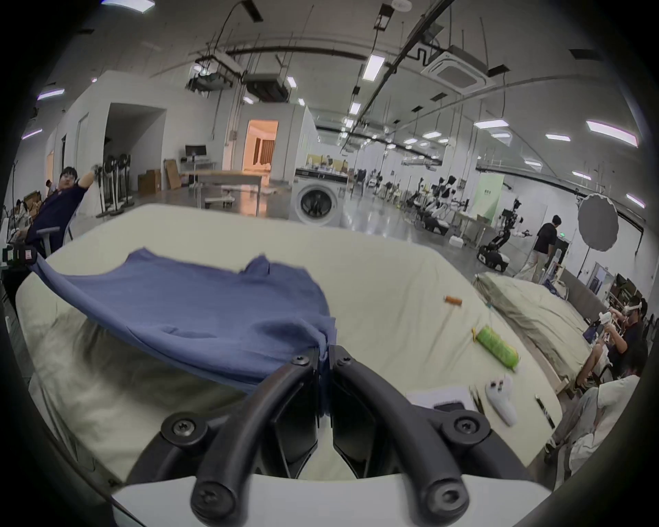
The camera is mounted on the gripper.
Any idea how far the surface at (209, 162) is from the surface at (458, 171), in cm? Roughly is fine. 830 cm
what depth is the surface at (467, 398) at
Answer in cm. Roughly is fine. 27 cm
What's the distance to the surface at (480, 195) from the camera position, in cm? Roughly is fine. 406 cm
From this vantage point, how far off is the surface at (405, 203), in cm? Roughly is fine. 714 cm
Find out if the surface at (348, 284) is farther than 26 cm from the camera Yes
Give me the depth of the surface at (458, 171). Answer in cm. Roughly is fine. 531 cm
